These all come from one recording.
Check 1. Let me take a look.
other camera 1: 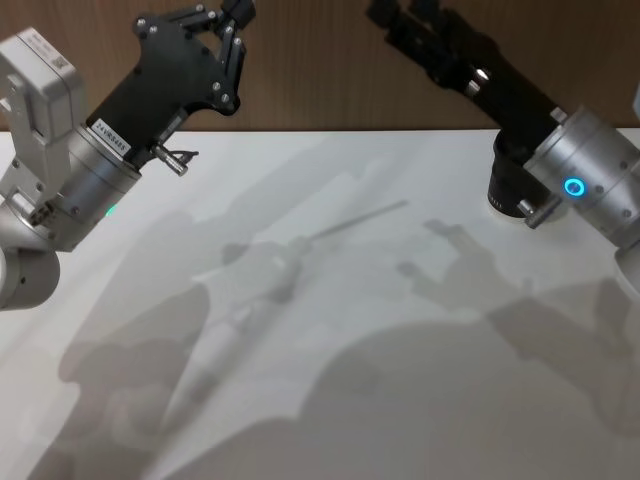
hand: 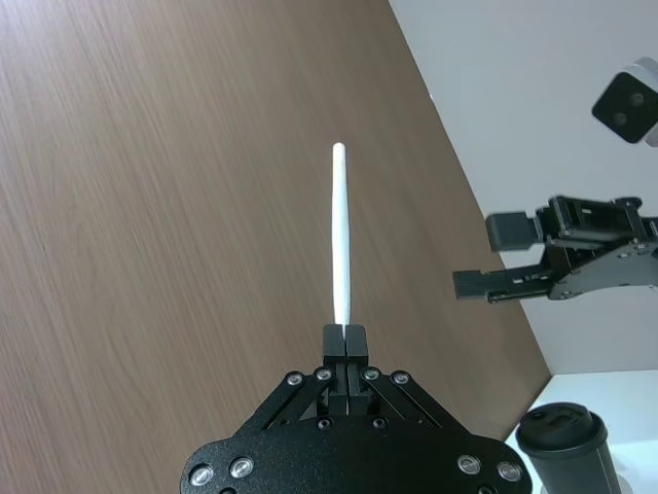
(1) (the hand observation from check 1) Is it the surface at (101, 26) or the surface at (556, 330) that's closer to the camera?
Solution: the surface at (101, 26)
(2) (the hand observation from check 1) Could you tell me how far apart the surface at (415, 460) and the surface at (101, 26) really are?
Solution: 18.9 inches
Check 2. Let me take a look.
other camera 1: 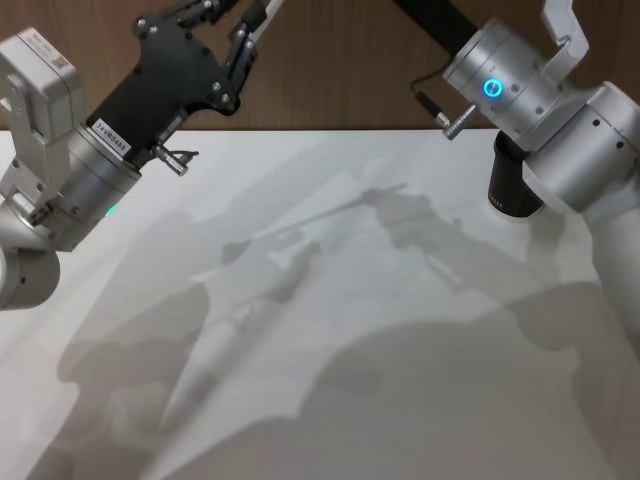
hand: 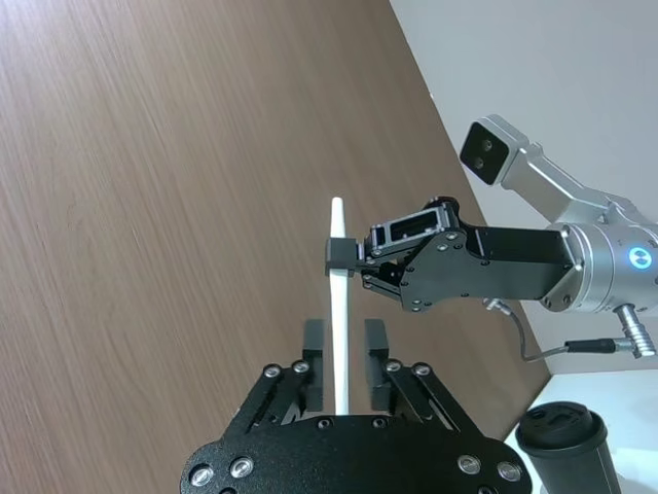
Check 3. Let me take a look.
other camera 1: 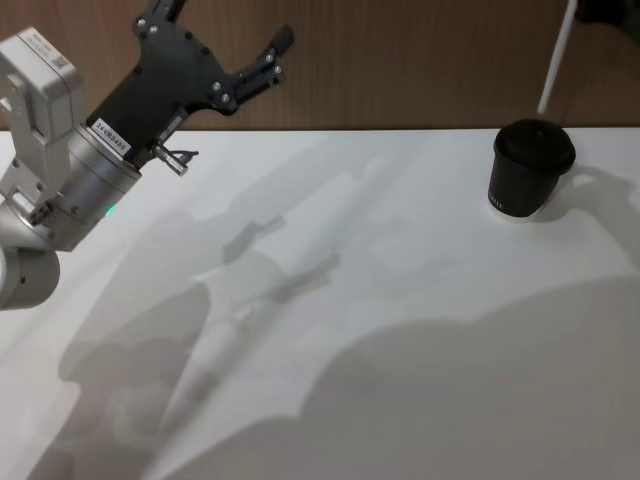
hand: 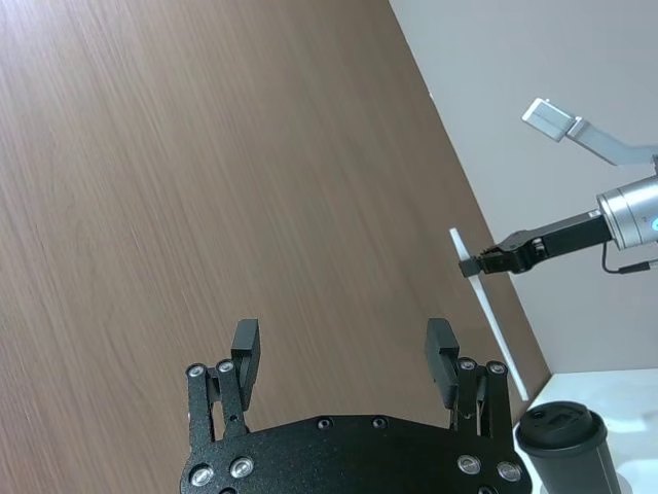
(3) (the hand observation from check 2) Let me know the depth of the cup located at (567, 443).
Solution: 15.6 inches
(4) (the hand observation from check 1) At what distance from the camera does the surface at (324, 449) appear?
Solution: 4.4 inches
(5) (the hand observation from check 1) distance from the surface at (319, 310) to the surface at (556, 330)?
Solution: 19.9 inches
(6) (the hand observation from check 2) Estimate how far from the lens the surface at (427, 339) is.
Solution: 23.0 inches
